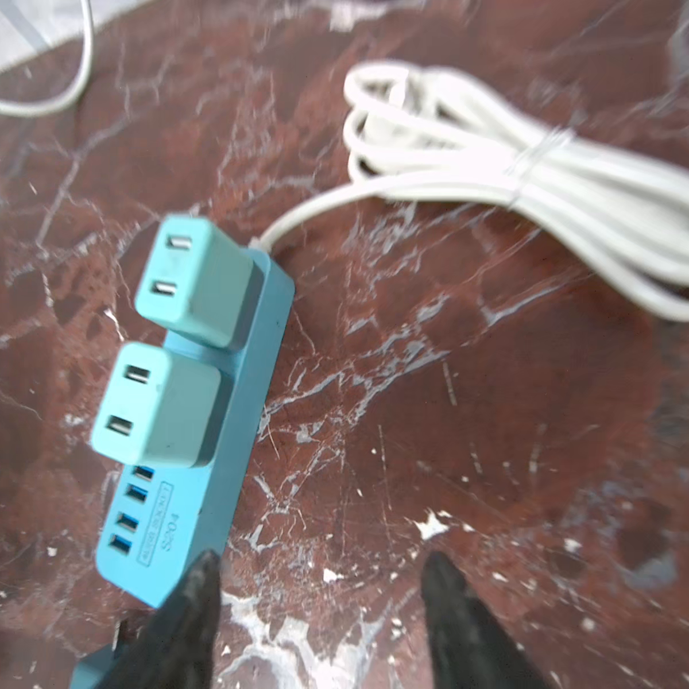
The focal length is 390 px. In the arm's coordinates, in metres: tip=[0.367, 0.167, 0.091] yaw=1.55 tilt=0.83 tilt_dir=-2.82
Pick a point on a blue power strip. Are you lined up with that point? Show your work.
Blue power strip: at (236, 432)
Going straight down, the gripper lands at: (386, 528)
Error right in the image: about -0.068 m
Error up in the image: about 0.040 m
Image right, in the arm's axes = (cos(yaw), sin(yaw)) = (cos(1.55), sin(1.55)) = (0.021, 1.000)
Image up, in the arm's axes = (-sin(yaw), cos(yaw)) = (-1.000, 0.021)
Move = error right * image right + error up * image up = -0.068 * (0.021, 1.000) + 0.040 * (-1.000, 0.021) = (-0.041, -0.067) m
Target = tip + move = (0.367, 0.167) + (-0.041, -0.067) = (0.326, 0.100) m
Length of the move = sqrt((-0.041)^2 + (-0.067)^2) = 0.079 m
Lined up (within 0.02 m)? 0.079 >= 0.02, so no
